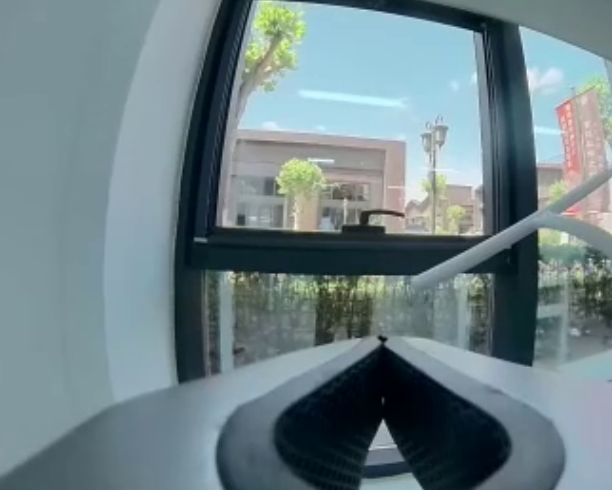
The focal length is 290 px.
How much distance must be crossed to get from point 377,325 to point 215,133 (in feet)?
2.114

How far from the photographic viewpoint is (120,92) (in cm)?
42.1

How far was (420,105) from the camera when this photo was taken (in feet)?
2.351

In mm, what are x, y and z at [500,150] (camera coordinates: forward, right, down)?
(643, 530, -253)

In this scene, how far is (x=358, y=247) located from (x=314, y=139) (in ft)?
1.023

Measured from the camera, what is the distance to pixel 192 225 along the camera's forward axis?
690 mm

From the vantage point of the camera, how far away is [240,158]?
29.39 inches

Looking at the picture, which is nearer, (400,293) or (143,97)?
(143,97)

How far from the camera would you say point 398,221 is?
0.722 meters

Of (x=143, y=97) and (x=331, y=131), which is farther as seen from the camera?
(x=331, y=131)

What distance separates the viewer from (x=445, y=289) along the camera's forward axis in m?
0.741

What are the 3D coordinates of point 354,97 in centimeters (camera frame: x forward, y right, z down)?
(72.6, 12.1, -40.8)

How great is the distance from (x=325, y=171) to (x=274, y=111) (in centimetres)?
21.9

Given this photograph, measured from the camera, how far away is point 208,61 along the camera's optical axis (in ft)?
2.153

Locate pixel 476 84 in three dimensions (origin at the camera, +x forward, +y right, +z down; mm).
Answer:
(699, 512, -499)

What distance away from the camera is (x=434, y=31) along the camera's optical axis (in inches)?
27.32

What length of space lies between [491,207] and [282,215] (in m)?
0.573

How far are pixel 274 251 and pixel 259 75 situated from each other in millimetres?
487

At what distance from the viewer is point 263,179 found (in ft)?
2.454

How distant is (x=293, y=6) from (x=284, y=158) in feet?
1.583

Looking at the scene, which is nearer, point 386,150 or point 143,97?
point 143,97
